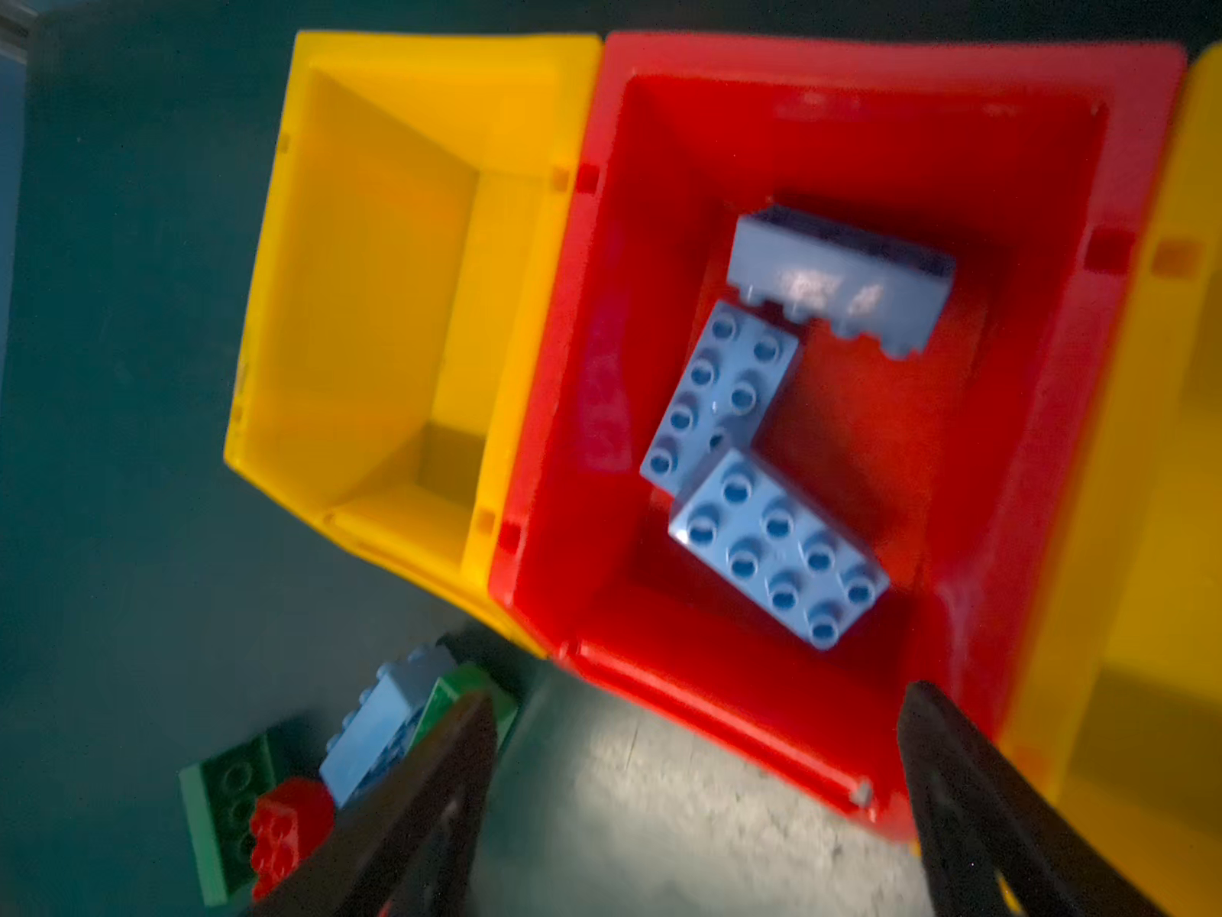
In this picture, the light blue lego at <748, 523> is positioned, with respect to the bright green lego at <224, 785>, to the right.
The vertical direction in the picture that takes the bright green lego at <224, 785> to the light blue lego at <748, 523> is up.
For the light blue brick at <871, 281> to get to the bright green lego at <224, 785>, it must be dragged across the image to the left.
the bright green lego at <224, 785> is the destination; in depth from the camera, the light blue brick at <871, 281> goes farther
